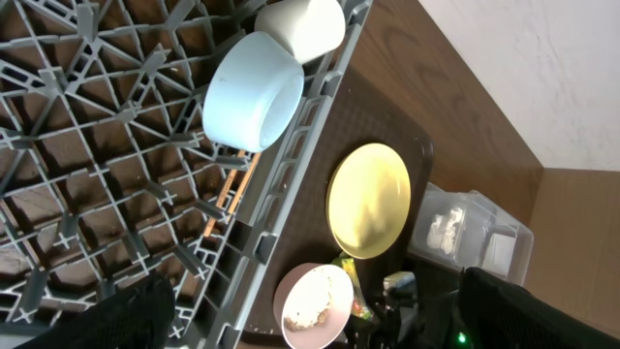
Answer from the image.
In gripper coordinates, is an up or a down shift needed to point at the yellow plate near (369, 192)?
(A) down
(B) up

(A) down

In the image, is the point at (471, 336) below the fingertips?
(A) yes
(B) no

(A) yes

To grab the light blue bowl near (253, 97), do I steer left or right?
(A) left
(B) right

(A) left

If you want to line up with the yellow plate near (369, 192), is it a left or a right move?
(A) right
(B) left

(A) right

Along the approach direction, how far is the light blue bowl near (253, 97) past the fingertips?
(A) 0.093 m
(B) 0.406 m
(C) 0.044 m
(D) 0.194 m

(D) 0.194 m

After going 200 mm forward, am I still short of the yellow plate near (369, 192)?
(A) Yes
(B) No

(A) Yes

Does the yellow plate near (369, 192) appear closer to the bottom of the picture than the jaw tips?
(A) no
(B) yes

(A) no

